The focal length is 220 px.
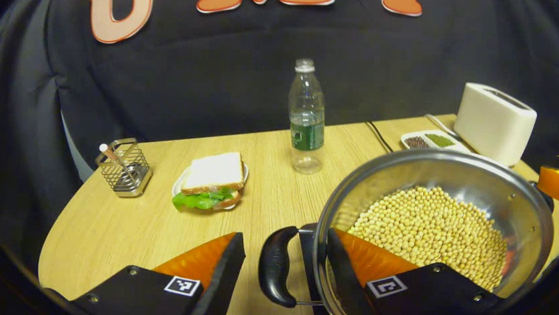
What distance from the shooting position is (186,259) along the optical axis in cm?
9.7

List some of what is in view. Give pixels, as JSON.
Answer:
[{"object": "wooden table", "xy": [138, 229]}, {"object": "water bottle", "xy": [306, 120]}, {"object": "steel pot", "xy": [524, 202]}, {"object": "plate", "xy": [178, 185]}, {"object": "wire holder", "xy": [126, 168]}]

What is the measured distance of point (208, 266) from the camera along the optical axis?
0.09 meters

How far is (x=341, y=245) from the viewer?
118mm

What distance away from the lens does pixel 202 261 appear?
3.90 inches

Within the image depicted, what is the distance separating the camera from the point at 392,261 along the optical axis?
0.286 ft
